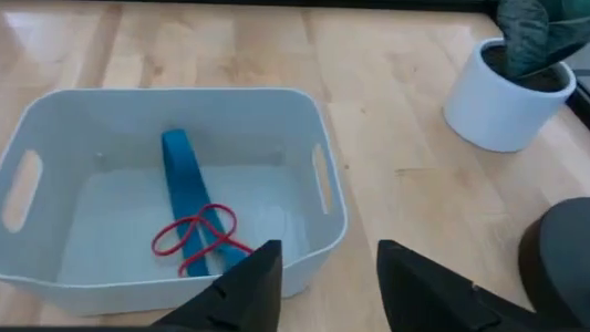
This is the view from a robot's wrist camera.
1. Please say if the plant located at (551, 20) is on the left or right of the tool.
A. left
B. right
B
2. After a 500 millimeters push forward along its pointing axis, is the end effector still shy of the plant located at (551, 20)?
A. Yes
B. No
B
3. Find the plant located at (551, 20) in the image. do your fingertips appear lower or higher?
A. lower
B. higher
A
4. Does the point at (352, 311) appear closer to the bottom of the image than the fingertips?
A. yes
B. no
A
